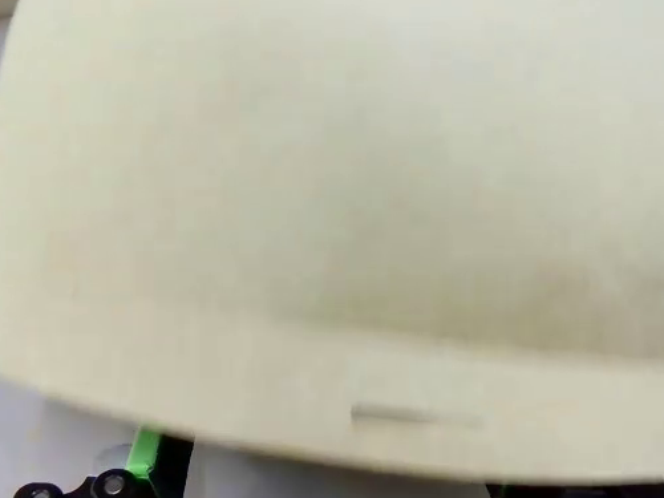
Operator: What distance separates pixel x=348, y=153 from the camera? In cm, please. No need to be exact. Say it as you would aloud.
Robot: Ten centimetres.
Operator: Can you measure pixel x=88, y=210 to pixel x=49, y=422? In cm, please. No need to be exact. Say it as you would aloud.
Robot: Ten centimetres.
Operator: Compared with pixel x=164, y=157, is pixel x=49, y=422 closer to the camera? Reply YES or NO.
Robot: NO.
Operator: What's the distance to pixel x=437, y=352 from the camera position? In cm, please. No need to be exact. Say it as you would aloud.
Robot: Nine centimetres.
Operator: How far away from the viewer does pixel x=88, y=210 sit? In cm, please. No need to be exact. Say it as you would aloud.
Robot: Ten centimetres.
Operator: Guess how far pixel x=100, y=11 is from the lens. In cm, please. No need to be exact. Say it as you would aloud.
Robot: Eleven centimetres.
Operator: Pixel x=31, y=284 is how far from the camera? In cm, please. No need to be exact. Say it as you would aloud.
Robot: Ten centimetres.
